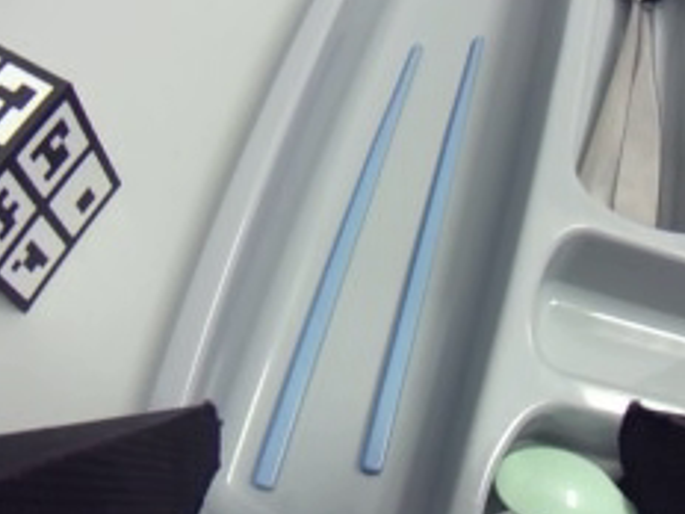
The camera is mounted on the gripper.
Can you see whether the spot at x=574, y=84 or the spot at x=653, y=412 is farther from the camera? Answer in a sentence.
Of the spot at x=574, y=84 and the spot at x=653, y=412, the one with the larger depth is the spot at x=574, y=84.
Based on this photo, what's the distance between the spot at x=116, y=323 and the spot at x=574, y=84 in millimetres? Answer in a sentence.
Measured point to point, the spot at x=116, y=323 and the spot at x=574, y=84 are 169 mm apart.
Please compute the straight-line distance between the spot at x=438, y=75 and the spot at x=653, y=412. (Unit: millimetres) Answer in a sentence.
The distance separating the spot at x=438, y=75 and the spot at x=653, y=412 is roughly 196 mm.
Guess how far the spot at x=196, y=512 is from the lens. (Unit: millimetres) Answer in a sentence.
The photo places the spot at x=196, y=512 at a depth of 99 mm.
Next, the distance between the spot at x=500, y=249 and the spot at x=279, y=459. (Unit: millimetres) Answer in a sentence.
Measured in 3D, the distance from the spot at x=500, y=249 to the spot at x=279, y=459 is 93 mm.
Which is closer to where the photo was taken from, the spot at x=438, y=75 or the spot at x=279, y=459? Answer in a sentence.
Depth-wise, of the spot at x=438, y=75 and the spot at x=279, y=459, the nearer is the spot at x=279, y=459.
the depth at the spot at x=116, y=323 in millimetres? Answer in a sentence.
Along the camera's viewing axis, the spot at x=116, y=323 is 218 mm out.
